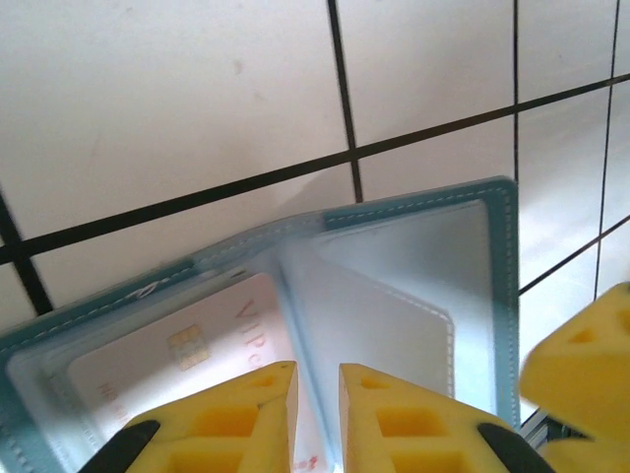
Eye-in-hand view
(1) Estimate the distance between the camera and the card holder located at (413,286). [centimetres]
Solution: Maybe 15.5 centimeters.
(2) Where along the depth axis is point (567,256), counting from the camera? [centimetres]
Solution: It's roughly 24.2 centimeters from the lens.
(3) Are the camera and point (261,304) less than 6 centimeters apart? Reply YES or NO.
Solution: NO
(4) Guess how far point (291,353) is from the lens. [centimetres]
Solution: I'd estimate 13.2 centimeters.
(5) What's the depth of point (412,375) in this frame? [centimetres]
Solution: Somewhere near 15.6 centimeters.
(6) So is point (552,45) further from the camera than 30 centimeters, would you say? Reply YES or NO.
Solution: NO
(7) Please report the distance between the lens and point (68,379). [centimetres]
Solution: Close to 9.7 centimeters.
